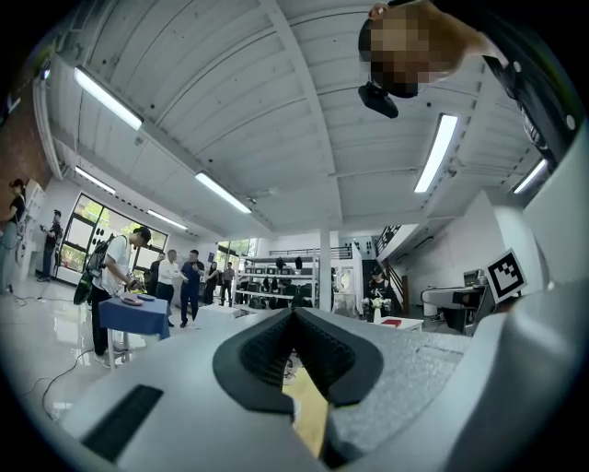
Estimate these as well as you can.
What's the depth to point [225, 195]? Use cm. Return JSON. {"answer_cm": 210.3}
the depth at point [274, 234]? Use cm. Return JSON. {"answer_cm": 398.7}
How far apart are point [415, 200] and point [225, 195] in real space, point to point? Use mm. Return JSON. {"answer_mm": 3729}
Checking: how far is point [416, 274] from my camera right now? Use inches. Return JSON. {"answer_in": 188.1}
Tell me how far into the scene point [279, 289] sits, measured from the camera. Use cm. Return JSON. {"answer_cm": 301.4}
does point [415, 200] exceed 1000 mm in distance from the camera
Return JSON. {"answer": true}
